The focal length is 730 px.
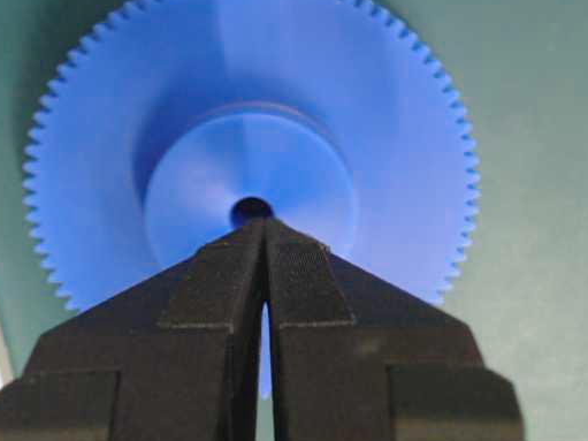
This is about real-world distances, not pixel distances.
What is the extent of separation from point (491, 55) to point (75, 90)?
0.11 metres

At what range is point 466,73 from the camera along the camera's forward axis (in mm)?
199

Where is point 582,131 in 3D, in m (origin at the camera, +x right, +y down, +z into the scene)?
(0.081, -0.025, 0.206)

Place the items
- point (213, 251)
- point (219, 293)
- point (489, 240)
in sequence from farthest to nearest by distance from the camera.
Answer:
point (489, 240), point (213, 251), point (219, 293)

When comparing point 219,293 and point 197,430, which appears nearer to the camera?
point 197,430

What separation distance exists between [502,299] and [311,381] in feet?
0.48

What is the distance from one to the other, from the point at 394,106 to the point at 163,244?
70 millimetres

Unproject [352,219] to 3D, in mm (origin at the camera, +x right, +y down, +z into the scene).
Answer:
(15, 0, 191)

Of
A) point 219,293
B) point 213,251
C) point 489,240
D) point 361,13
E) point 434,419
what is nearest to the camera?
point 434,419

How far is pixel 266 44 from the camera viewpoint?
0.18m

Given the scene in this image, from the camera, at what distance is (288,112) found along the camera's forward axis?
186mm

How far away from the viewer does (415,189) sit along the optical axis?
0.20 m

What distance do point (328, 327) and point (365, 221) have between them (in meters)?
0.10

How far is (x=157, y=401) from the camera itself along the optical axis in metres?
0.09

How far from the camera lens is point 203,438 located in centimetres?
7.8

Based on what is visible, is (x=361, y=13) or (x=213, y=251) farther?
(x=361, y=13)

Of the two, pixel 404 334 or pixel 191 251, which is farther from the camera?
pixel 191 251

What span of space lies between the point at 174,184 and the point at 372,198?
0.05 metres

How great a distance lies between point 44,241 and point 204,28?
2.87 inches

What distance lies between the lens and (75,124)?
0.618 ft

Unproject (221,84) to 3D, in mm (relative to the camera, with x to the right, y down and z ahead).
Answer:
(-18, -35, 185)

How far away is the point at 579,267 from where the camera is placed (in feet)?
0.72

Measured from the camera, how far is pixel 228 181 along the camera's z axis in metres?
0.19
